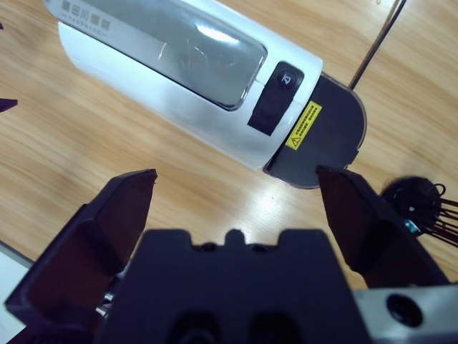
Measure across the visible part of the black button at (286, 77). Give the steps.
Actual size ≈ 1.2 cm
Endpoints: (286, 71), (286, 89)
Apparent size = 89 − 71 = 18 px
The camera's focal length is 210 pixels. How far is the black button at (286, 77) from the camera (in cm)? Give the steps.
Distance from the camera = focal length × actual size ÷ apparent size = 210 × 1.2 ÷ 18 = 14.0 cm
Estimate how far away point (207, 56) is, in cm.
14.4
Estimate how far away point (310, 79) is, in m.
0.15
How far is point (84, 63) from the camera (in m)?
0.17
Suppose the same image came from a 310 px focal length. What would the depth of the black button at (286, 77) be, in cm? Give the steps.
Distance from the camera = focal length × actual size ÷ apparent size = 310 × 1.2 ÷ 18 = 20.7 cm
